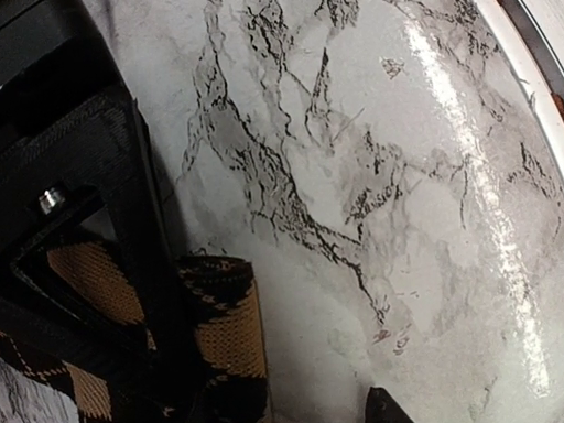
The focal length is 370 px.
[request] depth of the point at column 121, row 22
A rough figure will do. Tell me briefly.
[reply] In camera coordinates, the point at column 121, row 22 has a depth of 14 cm.
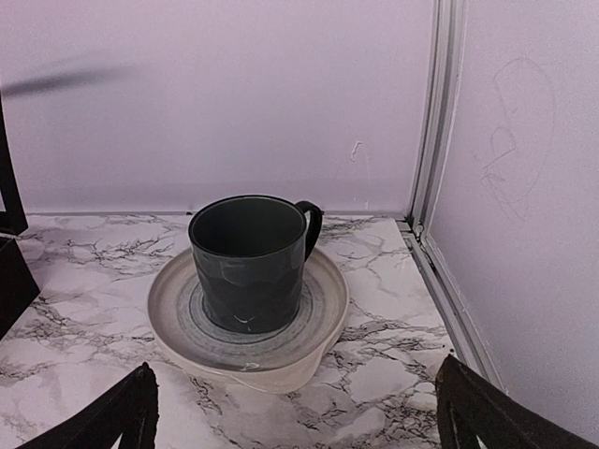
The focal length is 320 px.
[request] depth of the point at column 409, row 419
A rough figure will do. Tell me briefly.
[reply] In camera coordinates, the point at column 409, row 419 has a depth of 20 cm.
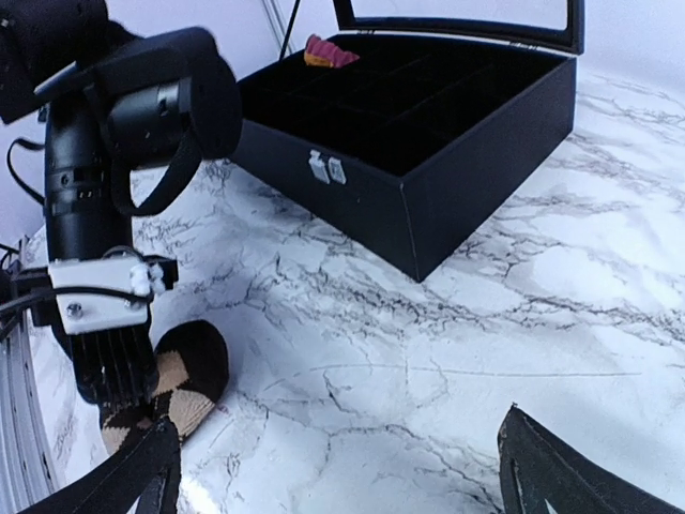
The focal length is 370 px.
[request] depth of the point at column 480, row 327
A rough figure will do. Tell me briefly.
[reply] In camera coordinates, the point at column 480, row 327 has a depth of 20 cm.
